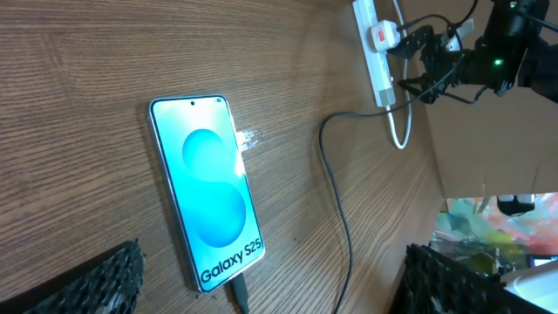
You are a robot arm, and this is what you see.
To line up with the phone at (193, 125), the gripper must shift left.
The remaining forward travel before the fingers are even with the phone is 13.4 cm.
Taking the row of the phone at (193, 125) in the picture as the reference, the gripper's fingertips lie below it.
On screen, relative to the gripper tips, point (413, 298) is lower.
